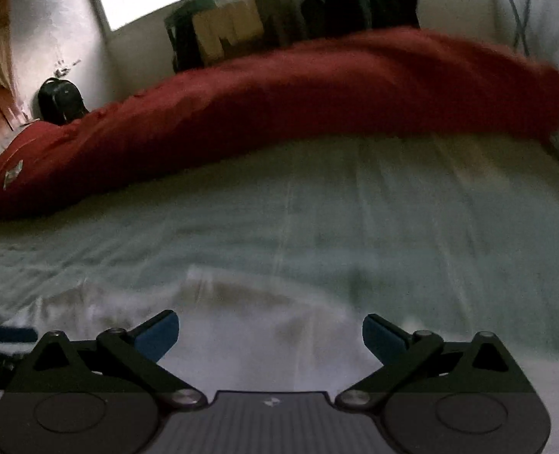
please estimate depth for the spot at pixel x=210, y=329 Around 208mm.
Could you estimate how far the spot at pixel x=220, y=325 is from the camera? That's 209mm.
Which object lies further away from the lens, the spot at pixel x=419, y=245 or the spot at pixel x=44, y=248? It would be the spot at pixel x=44, y=248.
